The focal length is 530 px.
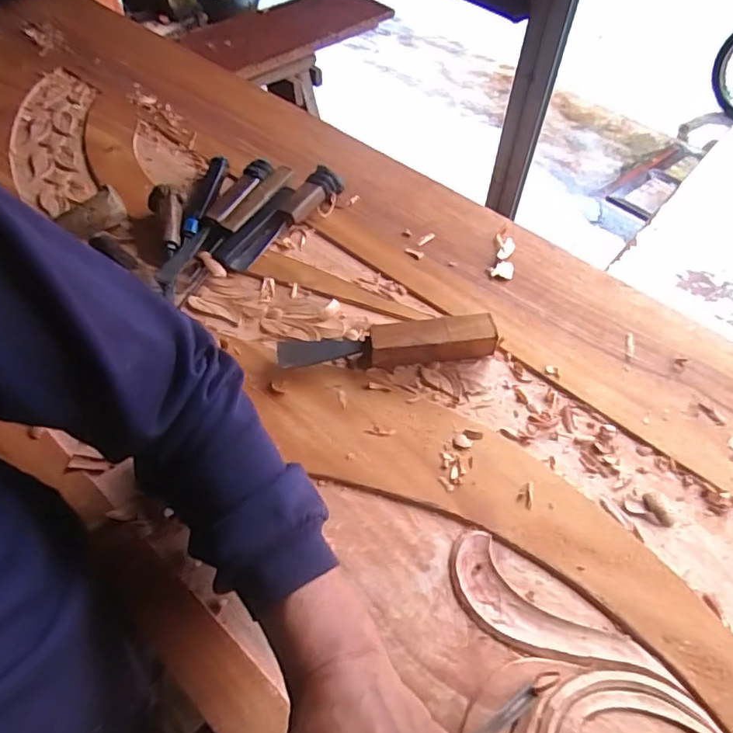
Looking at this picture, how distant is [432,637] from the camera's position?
40.8 cm

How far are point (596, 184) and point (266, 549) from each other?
2.333 meters

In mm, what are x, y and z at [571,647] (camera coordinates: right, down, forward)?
(154, 210, 401)

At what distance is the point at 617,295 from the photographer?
0.604 metres

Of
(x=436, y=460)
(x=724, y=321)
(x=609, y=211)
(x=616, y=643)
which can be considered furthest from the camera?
(x=609, y=211)

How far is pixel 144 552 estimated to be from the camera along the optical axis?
17.22 inches

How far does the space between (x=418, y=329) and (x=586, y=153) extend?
7.471ft

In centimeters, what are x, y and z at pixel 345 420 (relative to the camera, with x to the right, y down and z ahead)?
(-1.9, 5.1, 51.1)

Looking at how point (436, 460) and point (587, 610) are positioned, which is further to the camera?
point (436, 460)

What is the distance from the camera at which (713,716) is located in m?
0.375

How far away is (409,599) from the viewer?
42.3 cm

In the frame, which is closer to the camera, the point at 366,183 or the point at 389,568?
the point at 389,568

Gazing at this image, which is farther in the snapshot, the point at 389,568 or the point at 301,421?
the point at 301,421

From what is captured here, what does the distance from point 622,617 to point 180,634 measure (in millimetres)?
336

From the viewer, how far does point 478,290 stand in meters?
0.609

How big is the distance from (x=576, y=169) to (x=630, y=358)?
2.017 m

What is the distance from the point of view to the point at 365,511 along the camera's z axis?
464 millimetres

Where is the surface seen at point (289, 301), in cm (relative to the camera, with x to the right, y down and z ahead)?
(-8.7, -7.4, 59.9)

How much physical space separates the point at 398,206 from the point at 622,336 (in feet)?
1.045

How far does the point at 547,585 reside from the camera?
1.406 ft

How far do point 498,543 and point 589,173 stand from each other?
7.408 ft

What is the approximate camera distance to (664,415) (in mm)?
515

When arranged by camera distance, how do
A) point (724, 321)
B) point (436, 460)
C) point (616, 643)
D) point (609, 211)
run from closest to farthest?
1. point (616, 643)
2. point (436, 460)
3. point (724, 321)
4. point (609, 211)
